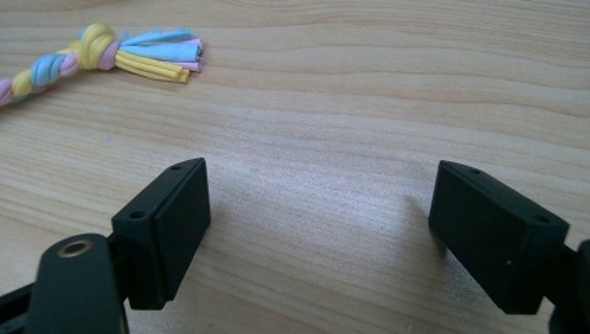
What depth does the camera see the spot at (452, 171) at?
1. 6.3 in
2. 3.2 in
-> 2
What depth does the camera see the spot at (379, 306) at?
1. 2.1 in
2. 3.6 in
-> 2
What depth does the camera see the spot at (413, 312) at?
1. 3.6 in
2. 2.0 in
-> 1
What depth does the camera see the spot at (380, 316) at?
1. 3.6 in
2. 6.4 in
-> 1
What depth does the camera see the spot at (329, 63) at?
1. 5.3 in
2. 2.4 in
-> 1
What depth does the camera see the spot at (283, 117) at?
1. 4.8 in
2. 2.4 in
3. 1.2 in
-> 1
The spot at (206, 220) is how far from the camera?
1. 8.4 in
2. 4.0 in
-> 2
